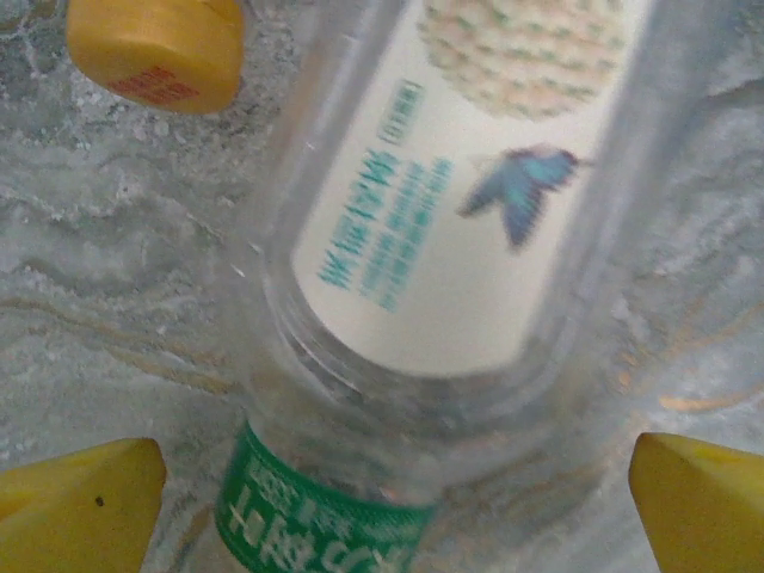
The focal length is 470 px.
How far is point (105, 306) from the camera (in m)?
0.116
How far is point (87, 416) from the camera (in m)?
0.115
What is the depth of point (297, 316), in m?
0.060
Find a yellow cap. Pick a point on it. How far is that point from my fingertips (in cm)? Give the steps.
Where the fingertips would meet: at (394, 463), depth ≈ 9.3 cm
Yellow cap: at (165, 54), depth ≈ 7.8 cm
Forward = object depth − fingertip depth = 7.8 − 9.3 = -1.5 cm
Right of the fingertips ≈ -3.9 cm
Down from the fingertips ≈ -7.4 cm
Total distance = √(forward² + right² + down²) = √((-1.5)² + (-3.9)² + (-7.4)²) = 8.5 cm
